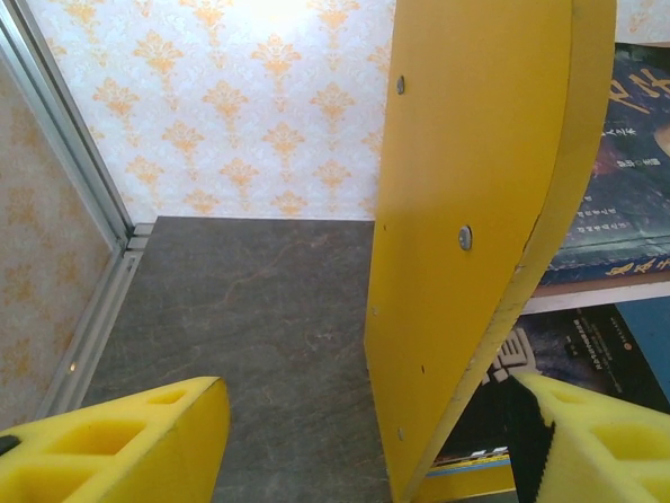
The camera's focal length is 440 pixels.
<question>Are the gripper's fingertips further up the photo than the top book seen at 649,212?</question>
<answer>no</answer>
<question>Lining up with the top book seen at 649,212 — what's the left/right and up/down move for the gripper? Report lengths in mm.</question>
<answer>right: 118 / up: 1</answer>
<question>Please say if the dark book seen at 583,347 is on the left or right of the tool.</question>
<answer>right</answer>
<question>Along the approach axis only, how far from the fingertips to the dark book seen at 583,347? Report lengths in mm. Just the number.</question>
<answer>247</answer>
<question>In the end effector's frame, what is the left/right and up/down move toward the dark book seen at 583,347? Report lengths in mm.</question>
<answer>right: 202 / down: 194</answer>
